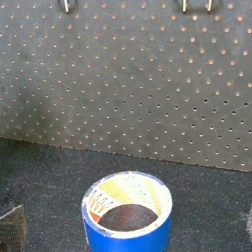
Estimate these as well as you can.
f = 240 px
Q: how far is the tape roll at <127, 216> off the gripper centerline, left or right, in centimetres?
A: 1.4 cm left
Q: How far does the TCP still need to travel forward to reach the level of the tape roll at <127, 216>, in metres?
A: 0.133 m
